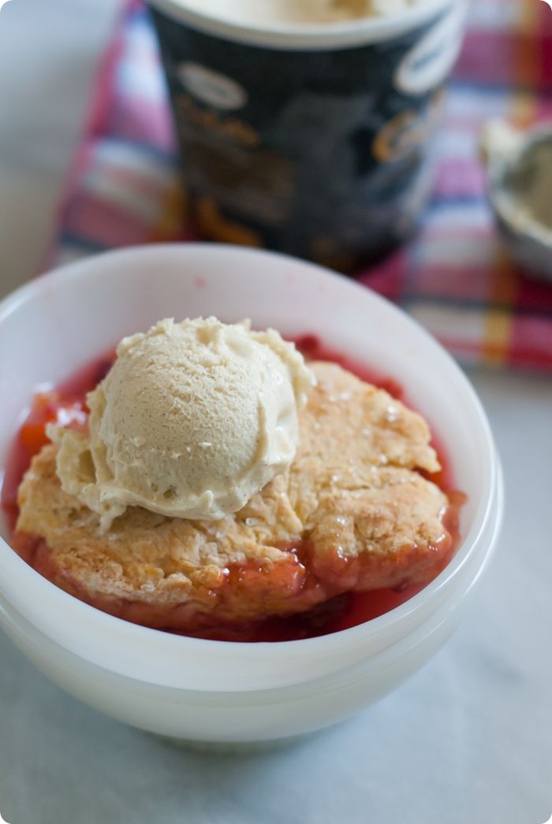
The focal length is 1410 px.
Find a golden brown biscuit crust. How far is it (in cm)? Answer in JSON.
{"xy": [251, 550], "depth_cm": 30.5}
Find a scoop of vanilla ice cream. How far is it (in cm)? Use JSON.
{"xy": [188, 421], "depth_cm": 30.1}
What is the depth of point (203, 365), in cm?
30.8
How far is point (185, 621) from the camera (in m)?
0.305
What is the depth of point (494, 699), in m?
0.347
